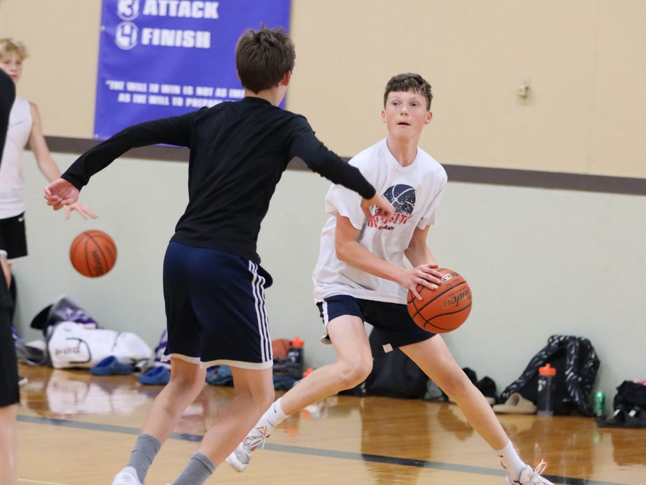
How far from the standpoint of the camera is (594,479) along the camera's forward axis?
33.0ft

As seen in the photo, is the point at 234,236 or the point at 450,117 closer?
the point at 234,236

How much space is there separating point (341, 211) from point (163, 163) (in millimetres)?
8668

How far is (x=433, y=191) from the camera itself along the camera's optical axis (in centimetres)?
898

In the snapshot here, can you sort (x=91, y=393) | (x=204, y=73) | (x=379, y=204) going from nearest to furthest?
(x=379, y=204), (x=91, y=393), (x=204, y=73)

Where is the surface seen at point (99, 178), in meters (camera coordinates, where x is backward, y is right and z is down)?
(-17.34, -1.93, -0.55)

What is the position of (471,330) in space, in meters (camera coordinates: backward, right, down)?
(-15.65, 1.16, 0.69)

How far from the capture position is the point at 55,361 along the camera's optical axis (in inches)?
638

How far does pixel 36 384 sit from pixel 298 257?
287cm

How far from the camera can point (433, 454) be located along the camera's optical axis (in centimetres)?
1090

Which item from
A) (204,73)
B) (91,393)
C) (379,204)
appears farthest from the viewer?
(204,73)

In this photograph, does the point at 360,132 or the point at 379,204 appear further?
the point at 360,132

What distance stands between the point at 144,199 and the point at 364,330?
28.3 feet

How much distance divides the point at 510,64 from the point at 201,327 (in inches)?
357

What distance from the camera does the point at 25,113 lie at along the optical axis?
1425cm

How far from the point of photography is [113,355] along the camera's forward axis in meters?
16.1

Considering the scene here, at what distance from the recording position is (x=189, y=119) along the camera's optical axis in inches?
280

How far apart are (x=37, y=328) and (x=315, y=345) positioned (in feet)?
8.20

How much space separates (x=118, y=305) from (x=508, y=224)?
371 centimetres

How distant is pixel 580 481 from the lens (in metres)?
9.89

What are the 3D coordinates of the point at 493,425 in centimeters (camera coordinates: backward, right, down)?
(-842, 72, 77)

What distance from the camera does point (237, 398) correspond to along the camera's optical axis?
6.97 m

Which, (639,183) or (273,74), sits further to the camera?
(639,183)
